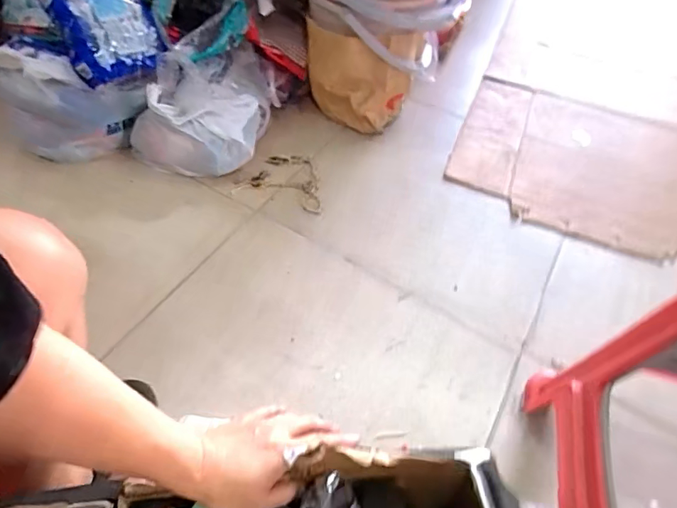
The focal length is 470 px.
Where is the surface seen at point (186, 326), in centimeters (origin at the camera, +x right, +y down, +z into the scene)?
(-27.6, 12.9, 88.1)

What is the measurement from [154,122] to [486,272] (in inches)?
30.27

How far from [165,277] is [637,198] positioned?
1.079 meters

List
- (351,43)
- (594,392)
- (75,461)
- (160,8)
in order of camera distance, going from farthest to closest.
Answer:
(351,43) → (160,8) → (594,392) → (75,461)

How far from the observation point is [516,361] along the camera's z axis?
0.862 meters

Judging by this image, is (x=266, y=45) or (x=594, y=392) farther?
(x=266, y=45)

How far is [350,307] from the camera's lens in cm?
90.0

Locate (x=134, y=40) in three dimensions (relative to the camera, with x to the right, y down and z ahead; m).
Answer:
(-0.413, -0.432, 0.927)

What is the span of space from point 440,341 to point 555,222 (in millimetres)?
418

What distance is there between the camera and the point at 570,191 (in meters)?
1.125

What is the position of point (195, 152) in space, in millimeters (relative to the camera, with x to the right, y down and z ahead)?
(-303, -217, 994)

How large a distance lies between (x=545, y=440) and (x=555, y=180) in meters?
0.662

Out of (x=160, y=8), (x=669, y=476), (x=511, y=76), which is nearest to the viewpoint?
(x=669, y=476)

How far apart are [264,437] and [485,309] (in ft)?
1.932

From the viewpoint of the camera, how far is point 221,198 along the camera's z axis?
3.469 feet

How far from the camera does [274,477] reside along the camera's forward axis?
42.6 centimetres

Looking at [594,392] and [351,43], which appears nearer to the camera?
[594,392]

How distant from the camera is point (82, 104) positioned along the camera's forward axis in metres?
0.951

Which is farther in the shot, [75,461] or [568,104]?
[568,104]

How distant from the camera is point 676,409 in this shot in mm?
784

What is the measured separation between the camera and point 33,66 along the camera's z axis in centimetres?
91.9

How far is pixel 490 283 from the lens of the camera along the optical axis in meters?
0.952

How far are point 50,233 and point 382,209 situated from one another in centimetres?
72.4
